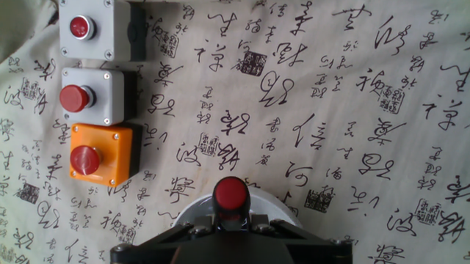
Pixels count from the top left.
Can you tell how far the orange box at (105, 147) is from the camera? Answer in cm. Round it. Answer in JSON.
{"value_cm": 44}
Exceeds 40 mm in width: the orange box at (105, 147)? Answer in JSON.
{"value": true}
